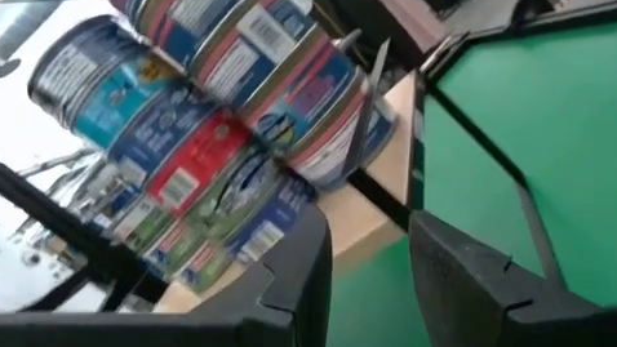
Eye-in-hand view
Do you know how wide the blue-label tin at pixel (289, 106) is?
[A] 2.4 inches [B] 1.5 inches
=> [B] 1.5 inches
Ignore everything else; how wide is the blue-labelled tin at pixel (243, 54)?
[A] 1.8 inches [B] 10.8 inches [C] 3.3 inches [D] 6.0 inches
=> [A] 1.8 inches
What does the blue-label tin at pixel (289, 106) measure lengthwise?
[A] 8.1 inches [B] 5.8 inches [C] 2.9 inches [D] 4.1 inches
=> [C] 2.9 inches
